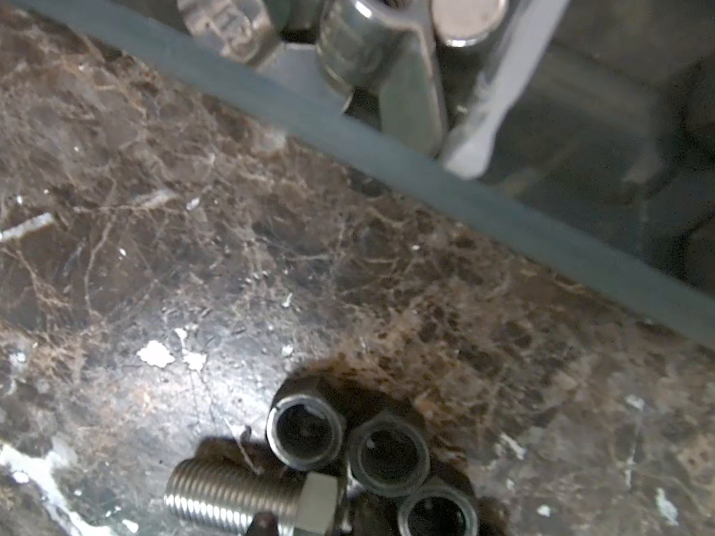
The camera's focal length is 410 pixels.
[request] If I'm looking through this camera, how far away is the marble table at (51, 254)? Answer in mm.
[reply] approximately 117 millimeters
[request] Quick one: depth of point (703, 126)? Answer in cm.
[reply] approximately 9.5 centimeters
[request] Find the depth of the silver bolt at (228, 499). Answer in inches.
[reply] approximately 4.1 inches
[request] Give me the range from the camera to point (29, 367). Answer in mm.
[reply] approximately 121 millimeters
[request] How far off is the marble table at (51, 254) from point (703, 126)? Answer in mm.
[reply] approximately 168 millimeters
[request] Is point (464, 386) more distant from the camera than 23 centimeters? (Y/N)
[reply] N
